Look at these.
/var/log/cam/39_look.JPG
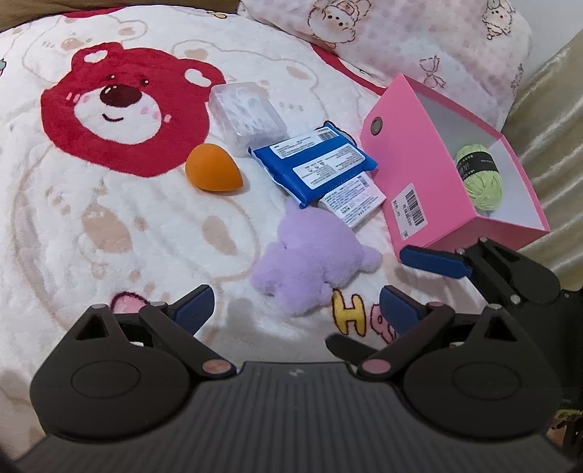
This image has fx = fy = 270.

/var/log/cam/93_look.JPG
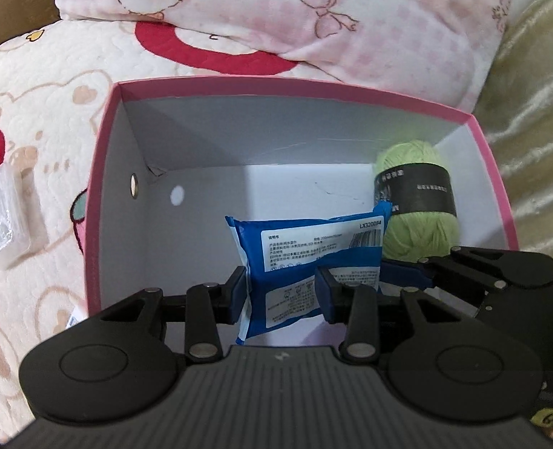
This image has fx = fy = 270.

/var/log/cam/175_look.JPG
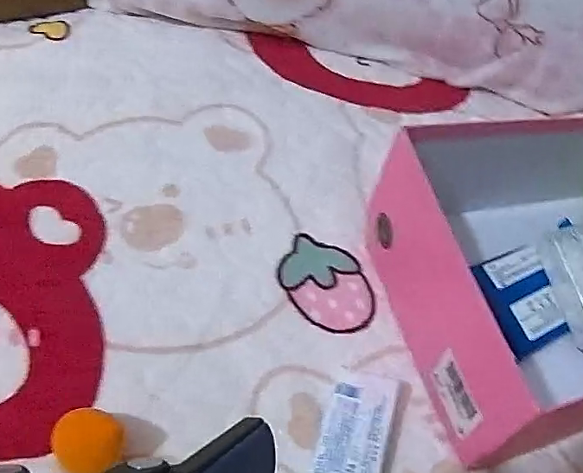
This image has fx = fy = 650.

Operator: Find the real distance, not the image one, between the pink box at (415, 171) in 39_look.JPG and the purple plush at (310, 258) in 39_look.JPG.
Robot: 14.4 cm
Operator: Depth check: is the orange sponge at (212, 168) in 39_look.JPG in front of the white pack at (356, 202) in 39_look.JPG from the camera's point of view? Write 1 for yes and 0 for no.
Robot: 1
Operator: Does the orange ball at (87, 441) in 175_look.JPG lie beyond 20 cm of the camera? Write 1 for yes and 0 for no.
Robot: 1
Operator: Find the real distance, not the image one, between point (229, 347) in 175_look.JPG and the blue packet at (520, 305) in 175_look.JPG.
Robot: 20.7 cm
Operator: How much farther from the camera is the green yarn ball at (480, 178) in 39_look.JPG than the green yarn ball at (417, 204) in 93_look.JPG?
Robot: 16.7 cm
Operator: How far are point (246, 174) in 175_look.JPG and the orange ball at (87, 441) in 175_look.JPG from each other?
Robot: 23.8 cm
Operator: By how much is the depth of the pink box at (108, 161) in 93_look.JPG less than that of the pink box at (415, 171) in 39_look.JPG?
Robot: 14.0 cm
